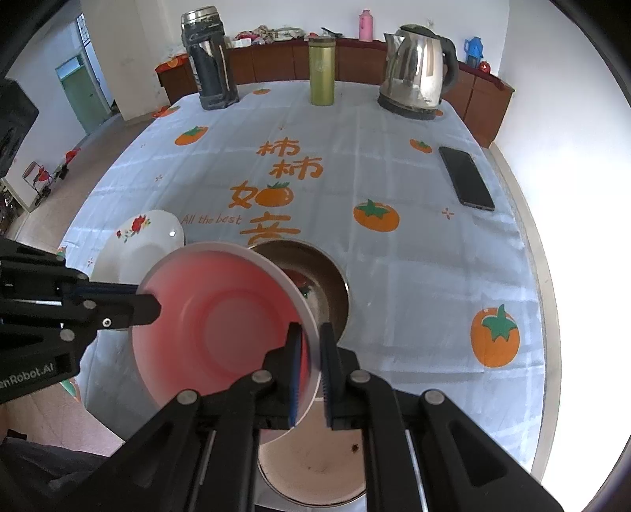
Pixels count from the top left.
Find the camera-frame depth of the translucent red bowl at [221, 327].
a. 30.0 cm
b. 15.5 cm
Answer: b
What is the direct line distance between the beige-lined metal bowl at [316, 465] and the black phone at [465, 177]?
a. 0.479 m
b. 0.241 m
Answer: a
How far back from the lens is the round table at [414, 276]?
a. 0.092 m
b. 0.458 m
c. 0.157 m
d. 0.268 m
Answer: d
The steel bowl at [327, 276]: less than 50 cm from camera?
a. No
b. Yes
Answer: b
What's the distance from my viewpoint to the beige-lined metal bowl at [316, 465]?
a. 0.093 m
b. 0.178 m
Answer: b
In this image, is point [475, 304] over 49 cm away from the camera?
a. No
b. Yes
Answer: a
